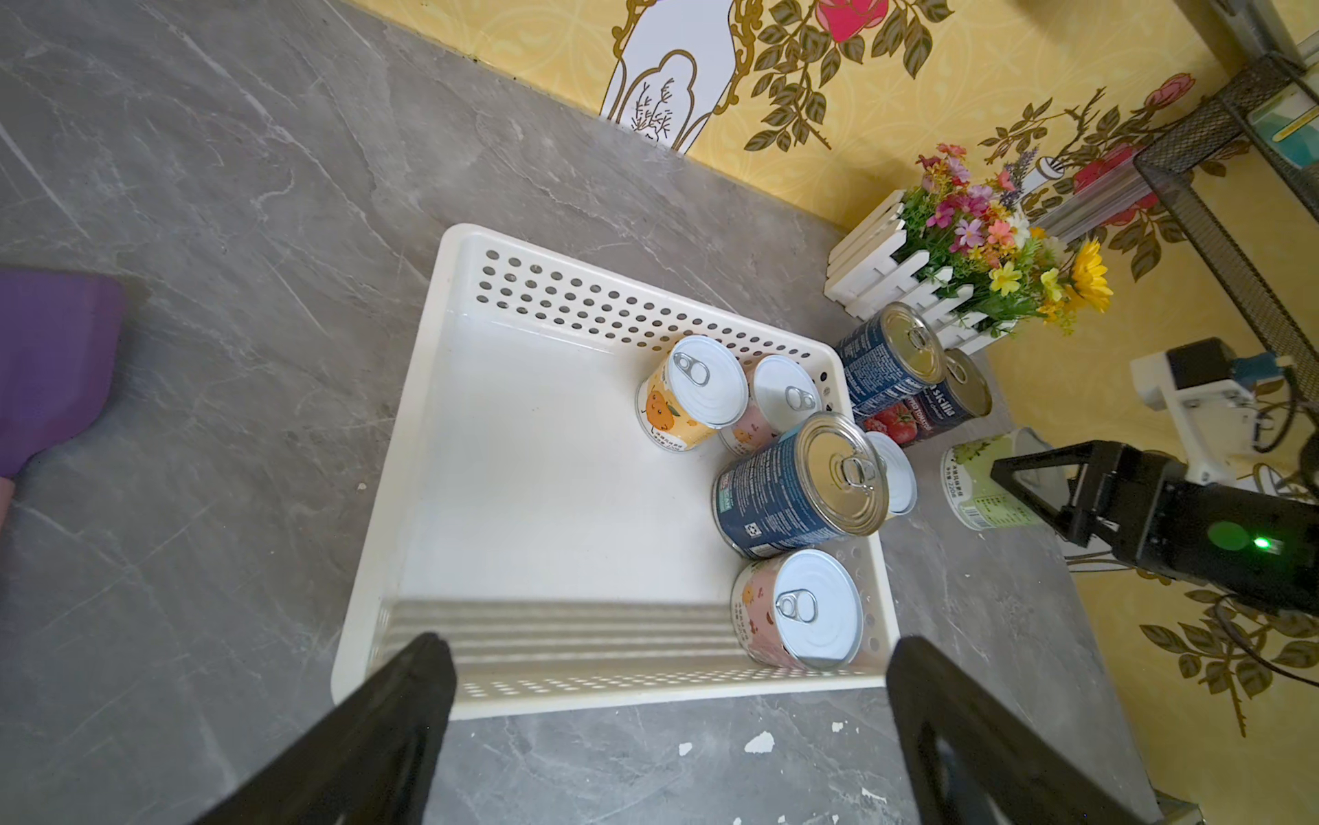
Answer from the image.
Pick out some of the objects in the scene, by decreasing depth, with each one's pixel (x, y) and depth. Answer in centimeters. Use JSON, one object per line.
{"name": "white picket fence planter", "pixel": [864, 276], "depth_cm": 57.6}
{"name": "artificial flower bouquet", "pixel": [1015, 271], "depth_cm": 50.0}
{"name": "blue tin can", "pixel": [894, 356], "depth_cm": 42.6}
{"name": "pink fruit can", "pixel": [782, 394], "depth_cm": 40.6}
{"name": "orange fruit can", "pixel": [699, 388], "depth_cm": 36.5}
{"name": "pink fruit can", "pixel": [802, 608], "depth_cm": 32.4}
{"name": "white plastic basket", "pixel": [525, 516], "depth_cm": 32.3}
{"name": "blue tin can", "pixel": [823, 480], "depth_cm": 32.1}

